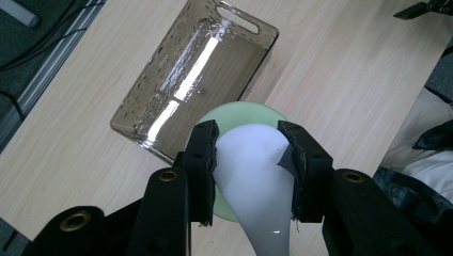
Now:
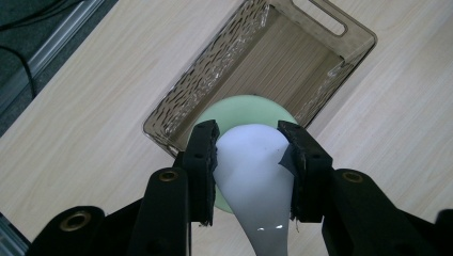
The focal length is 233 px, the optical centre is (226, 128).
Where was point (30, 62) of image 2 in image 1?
[19, 100]
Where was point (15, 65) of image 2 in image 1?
[6, 105]
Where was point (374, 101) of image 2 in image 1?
[298, 81]
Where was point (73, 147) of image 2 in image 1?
[60, 155]
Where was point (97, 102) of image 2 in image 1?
[77, 115]
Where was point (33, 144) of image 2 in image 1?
[27, 158]
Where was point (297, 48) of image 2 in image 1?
[231, 48]
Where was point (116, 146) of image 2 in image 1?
[97, 149]
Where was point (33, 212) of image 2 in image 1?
[32, 215]
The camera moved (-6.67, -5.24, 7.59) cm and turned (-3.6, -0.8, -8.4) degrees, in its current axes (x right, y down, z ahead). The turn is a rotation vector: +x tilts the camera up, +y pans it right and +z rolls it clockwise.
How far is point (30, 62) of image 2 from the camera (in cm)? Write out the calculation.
Same point in image 1: (19, 100)
Lens distortion: small
With the camera's turn undone = (19, 100) rotated by (3.6, 0.8, 8.4) degrees = (29, 56)
Shift in y = 56 - 62 = -6 px, too small to triangulate
Estimated depth: about 103.9 cm
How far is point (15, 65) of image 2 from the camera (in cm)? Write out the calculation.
Same point in image 1: (6, 105)
Lens distortion: small
With the camera's turn undone = (6, 105) rotated by (3.6, 0.8, 8.4) degrees = (16, 59)
Shift in y = 59 - 65 = -6 px, too small to triangulate
Estimated depth: about 104.4 cm
